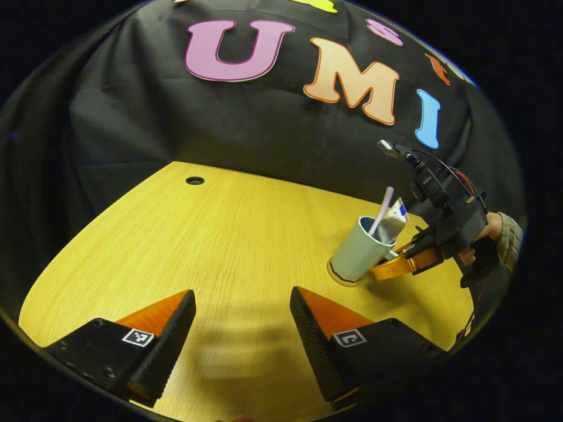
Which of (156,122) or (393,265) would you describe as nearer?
(393,265)

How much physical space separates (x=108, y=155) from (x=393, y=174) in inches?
41.83

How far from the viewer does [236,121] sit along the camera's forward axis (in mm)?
489

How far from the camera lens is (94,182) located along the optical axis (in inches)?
17.06

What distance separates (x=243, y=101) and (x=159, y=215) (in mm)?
422

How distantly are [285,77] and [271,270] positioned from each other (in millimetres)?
562

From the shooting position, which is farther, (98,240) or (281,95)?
(281,95)

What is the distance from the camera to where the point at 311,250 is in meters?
0.365

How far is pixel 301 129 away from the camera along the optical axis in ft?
1.722

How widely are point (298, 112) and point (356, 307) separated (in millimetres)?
563

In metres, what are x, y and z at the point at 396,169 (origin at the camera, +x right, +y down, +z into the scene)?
(0.462, -0.184, 0.624)

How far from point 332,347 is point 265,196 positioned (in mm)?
471

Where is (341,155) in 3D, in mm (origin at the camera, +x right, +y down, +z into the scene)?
(206, -209, 588)

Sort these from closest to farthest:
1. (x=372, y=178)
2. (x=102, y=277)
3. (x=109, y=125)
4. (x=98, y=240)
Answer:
(x=102, y=277)
(x=98, y=240)
(x=109, y=125)
(x=372, y=178)

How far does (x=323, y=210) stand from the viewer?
1.761 ft

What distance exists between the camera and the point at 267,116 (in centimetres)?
49.0

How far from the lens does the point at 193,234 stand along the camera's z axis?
0.311m

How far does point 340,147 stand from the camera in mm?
569

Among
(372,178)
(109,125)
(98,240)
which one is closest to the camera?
(98,240)

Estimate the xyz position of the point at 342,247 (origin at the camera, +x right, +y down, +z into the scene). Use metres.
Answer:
(0.109, 0.071, 0.310)

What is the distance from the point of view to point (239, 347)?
165mm

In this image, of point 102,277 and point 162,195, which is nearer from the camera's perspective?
point 102,277

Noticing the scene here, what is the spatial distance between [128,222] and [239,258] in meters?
0.240
